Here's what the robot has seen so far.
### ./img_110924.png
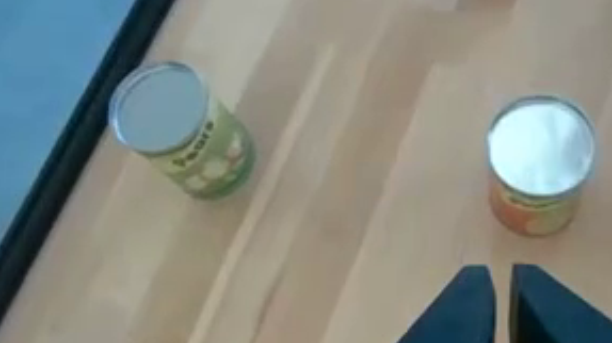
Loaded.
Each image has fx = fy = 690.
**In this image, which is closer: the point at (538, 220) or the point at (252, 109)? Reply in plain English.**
The point at (538, 220) is nearer the lens.

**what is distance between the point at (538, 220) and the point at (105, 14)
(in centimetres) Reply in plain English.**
Estimated: 147.2 centimeters.

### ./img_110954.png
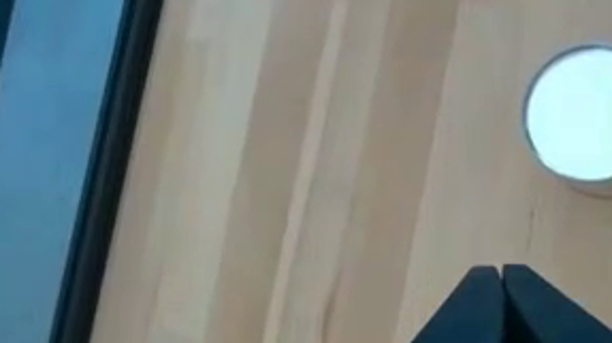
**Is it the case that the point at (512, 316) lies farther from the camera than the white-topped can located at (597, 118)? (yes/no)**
No.

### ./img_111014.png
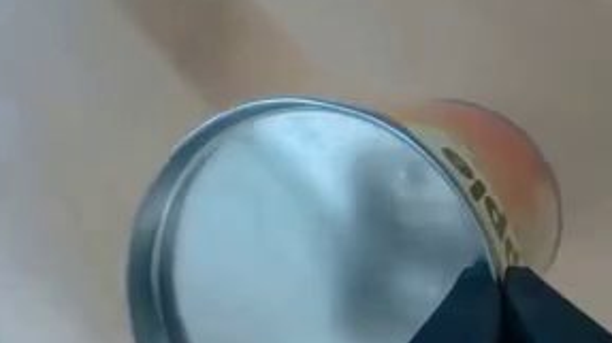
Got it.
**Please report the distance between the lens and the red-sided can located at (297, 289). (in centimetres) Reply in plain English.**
The depth is 12.8 centimeters.

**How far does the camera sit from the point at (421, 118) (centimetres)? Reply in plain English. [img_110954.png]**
It's roughly 45.3 centimeters from the lens.

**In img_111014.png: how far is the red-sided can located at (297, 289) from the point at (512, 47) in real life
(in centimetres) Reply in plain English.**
Somewhere around 14.4 centimeters.

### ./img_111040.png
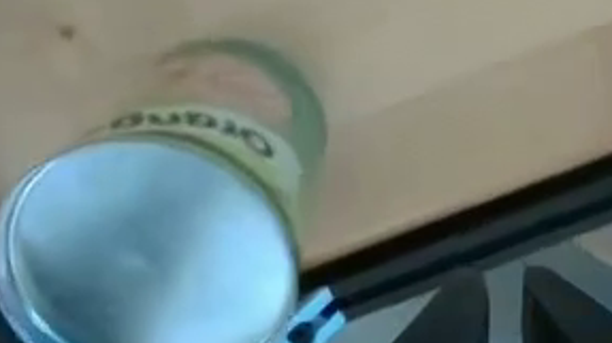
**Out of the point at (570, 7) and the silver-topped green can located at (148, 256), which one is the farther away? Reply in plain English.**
My answer is the point at (570, 7).

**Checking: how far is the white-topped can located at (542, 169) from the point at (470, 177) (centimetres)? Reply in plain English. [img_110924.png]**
roughly 10.9 centimeters

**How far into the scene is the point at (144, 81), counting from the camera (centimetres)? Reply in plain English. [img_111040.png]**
Estimated at 24.3 centimeters.

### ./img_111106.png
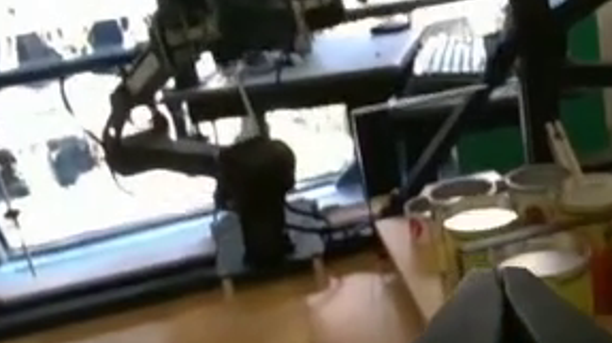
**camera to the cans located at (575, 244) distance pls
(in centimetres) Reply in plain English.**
Around 45.7 centimeters.

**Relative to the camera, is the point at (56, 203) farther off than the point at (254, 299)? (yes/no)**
Yes.

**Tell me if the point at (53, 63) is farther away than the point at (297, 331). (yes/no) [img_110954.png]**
Yes.

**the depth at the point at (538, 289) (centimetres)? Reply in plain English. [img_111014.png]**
The camera is 9.2 centimeters from the point at (538, 289).

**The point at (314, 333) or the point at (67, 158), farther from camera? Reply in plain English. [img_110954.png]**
The point at (67, 158) lies farther out.

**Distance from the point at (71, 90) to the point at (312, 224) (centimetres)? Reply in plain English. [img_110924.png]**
Best guess: 127.5 centimeters.

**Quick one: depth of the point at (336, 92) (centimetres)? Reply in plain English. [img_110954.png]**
48.6 centimeters.

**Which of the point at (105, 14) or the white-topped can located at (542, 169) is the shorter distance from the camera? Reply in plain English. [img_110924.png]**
The white-topped can located at (542, 169), I think.

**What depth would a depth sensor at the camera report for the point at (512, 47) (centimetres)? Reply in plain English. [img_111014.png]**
Its depth is about 23.3 centimeters.

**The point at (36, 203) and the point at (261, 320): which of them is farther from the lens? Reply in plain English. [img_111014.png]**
The more distant is the point at (36, 203).

